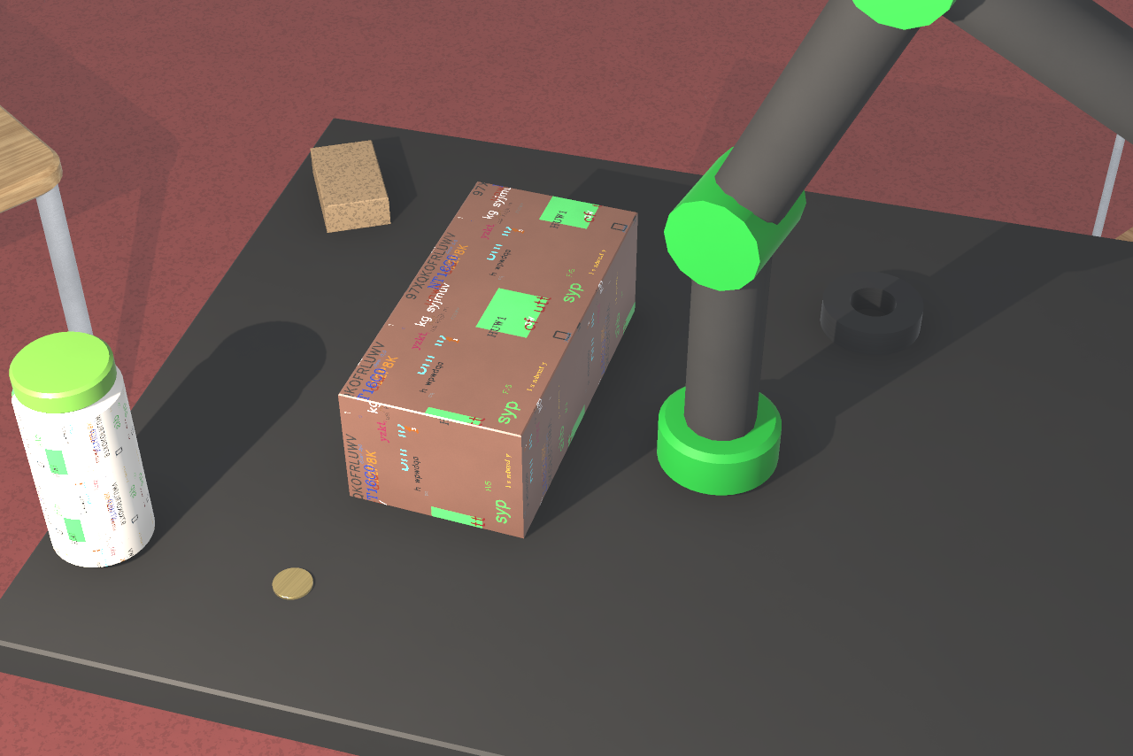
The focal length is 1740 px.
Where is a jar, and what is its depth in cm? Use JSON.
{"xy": [81, 448], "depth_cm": 97.0}
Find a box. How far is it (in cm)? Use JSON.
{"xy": [491, 358], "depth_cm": 105.2}
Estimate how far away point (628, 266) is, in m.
1.18
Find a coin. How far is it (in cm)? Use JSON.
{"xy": [292, 583], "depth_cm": 102.7}
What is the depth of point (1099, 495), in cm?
108.5
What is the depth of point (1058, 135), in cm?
289.4
